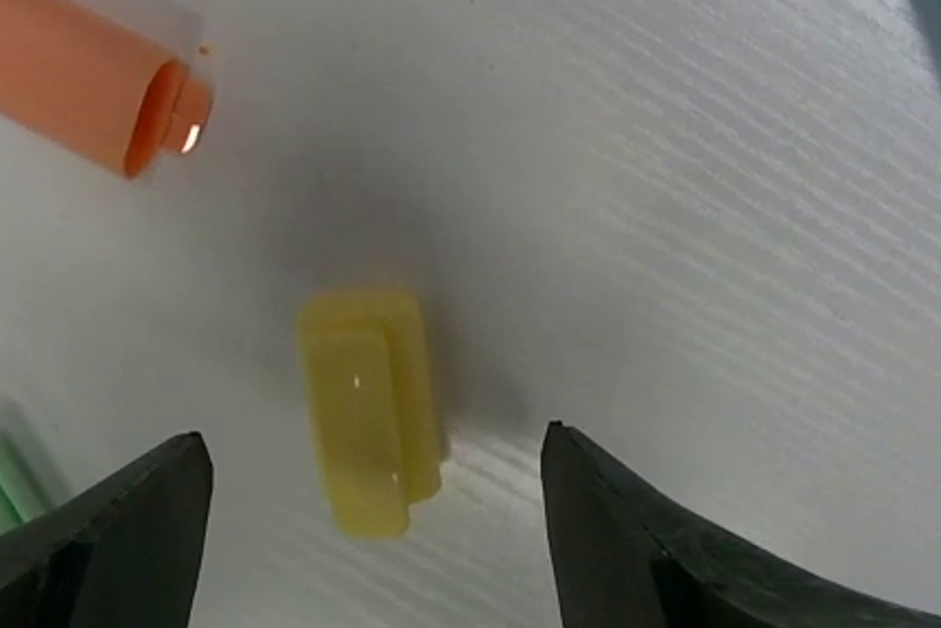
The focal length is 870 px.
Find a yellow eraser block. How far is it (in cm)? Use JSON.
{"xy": [362, 379], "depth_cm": 15.1}
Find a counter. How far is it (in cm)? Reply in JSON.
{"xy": [686, 134], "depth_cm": 14.3}
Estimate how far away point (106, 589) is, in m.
0.097
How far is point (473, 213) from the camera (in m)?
0.155
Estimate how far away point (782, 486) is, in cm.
15.9
